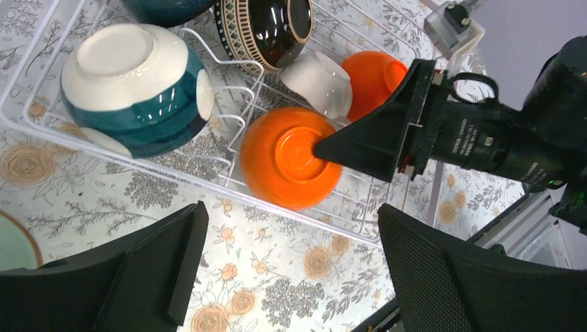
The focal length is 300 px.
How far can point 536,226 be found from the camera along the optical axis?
60.9cm

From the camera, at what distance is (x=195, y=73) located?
9.18 inches

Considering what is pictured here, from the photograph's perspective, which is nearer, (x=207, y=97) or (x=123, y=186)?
(x=207, y=97)

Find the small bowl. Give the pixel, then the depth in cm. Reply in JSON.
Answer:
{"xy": [319, 83], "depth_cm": 32.6}

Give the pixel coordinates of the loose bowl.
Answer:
[12,245]

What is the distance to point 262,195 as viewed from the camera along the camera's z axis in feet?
0.99

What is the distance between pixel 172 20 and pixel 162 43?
0.04 meters

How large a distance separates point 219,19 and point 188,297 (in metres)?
0.24

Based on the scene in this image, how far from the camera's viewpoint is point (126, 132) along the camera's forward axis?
0.702ft

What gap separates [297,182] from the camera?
28.9 centimetres

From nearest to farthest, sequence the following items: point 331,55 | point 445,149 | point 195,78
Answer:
1. point 195,78
2. point 445,149
3. point 331,55

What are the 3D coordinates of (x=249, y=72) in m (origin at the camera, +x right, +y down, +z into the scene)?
(-0.047, -0.099, 0.304)

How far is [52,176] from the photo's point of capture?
0.28m

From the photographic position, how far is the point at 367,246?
1.420 ft

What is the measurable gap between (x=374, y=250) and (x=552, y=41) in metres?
0.51

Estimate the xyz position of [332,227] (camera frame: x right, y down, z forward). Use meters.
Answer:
(0.048, 0.074, 0.379)

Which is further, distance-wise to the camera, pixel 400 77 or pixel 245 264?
pixel 400 77

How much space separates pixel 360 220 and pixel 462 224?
22.0cm

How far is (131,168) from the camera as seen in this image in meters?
0.31
